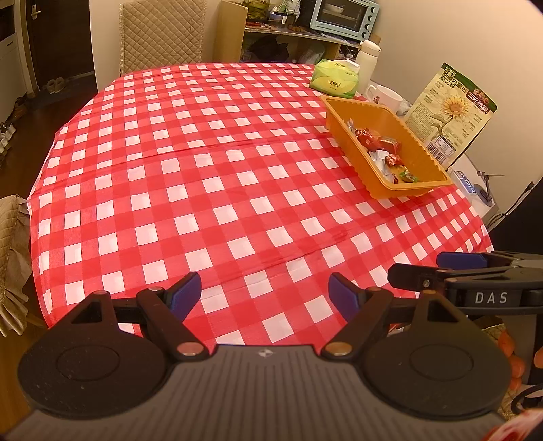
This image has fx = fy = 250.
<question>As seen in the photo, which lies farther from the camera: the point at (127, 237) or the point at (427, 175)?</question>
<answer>The point at (427, 175)</answer>
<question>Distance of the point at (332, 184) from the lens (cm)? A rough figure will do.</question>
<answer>42 cm</answer>
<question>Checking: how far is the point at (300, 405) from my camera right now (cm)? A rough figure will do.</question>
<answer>4 cm</answer>
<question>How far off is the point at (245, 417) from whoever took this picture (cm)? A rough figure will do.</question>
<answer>4 cm</answer>
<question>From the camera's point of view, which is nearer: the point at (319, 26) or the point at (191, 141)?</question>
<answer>The point at (191, 141)</answer>
